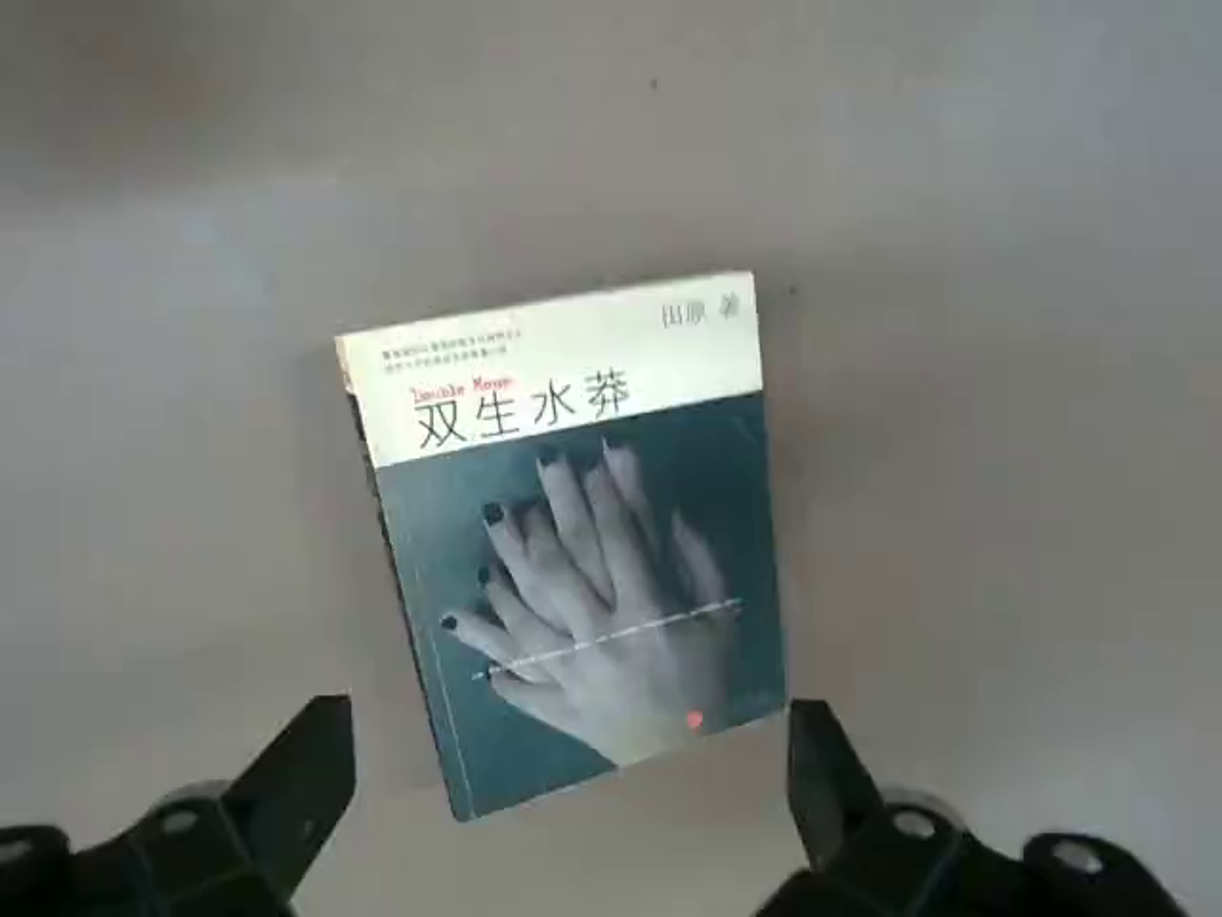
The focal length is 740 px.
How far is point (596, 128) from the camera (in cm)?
29.5
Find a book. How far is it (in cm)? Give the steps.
Pixel: (566, 449)
Opposite edges: (398, 579), (768, 486)
Span in pixels = √((768 − 398)² + (579 − 486)²) = 382 px
True span ≈ 16.3 cm
Distance from the camera = focal length × true span ÷ span in pixels = 740 × 16.3 ÷ 382 = 31.6 cm
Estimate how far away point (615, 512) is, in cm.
31.5
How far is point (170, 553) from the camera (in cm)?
31.0
